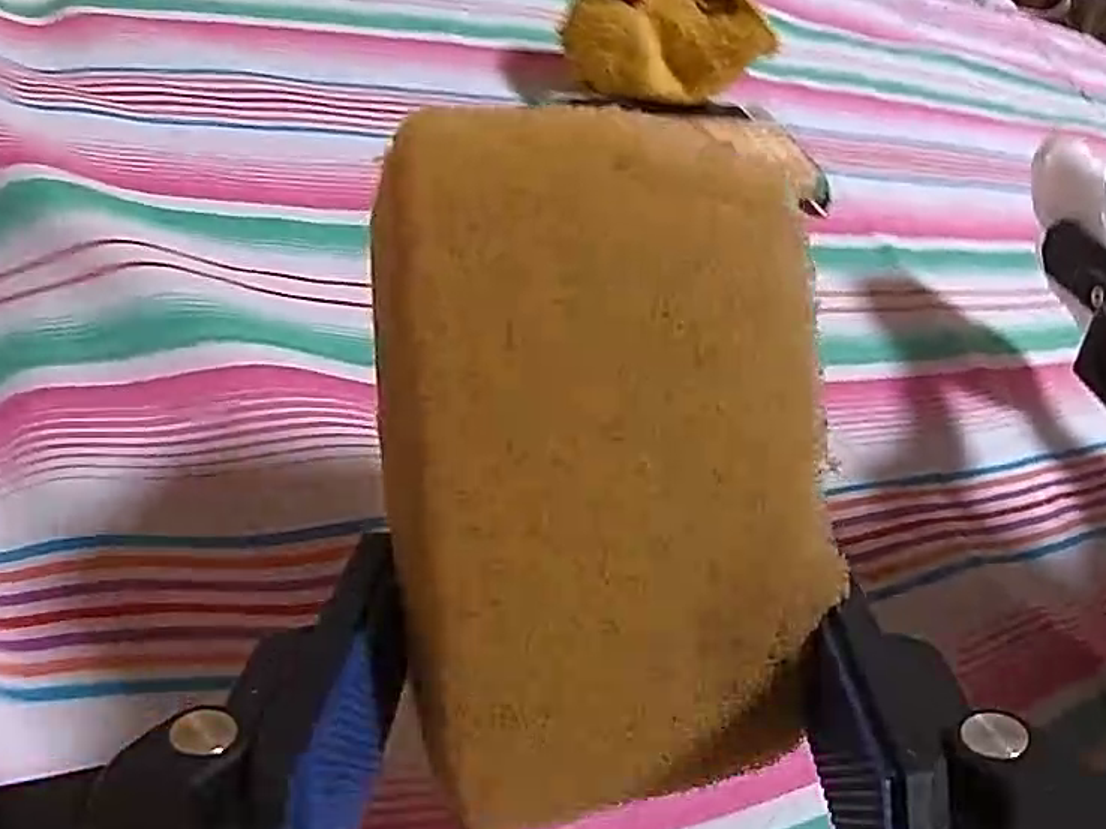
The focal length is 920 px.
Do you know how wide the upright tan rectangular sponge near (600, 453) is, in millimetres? Around 51 mm, I'd say.
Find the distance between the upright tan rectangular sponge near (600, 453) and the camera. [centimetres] Roughly 9.9 cm.
